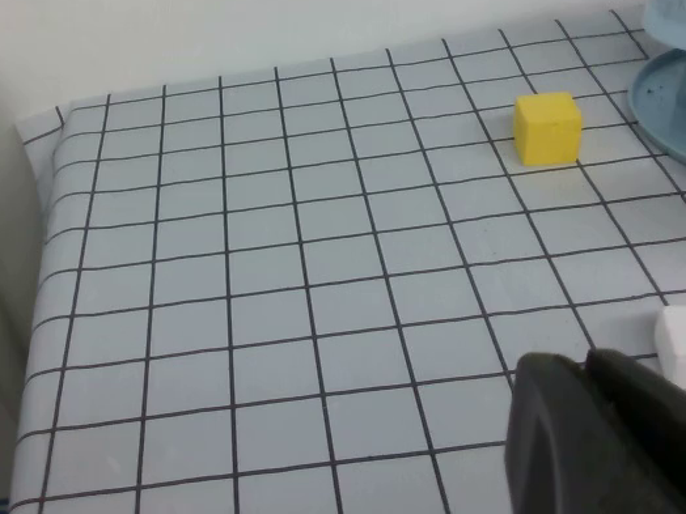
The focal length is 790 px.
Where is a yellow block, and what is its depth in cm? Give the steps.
Pixel: (547, 128)
Edges: (548, 93), (548, 166)
Span in the image = 166 − 93 = 73 px
Physical span ≈ 5.3 cm
Depth = focal length × physical span ÷ span in the image = 790 × 5.3 ÷ 73 = 57.4 cm
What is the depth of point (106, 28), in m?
0.70
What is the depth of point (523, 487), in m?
0.11
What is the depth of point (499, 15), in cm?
73.1
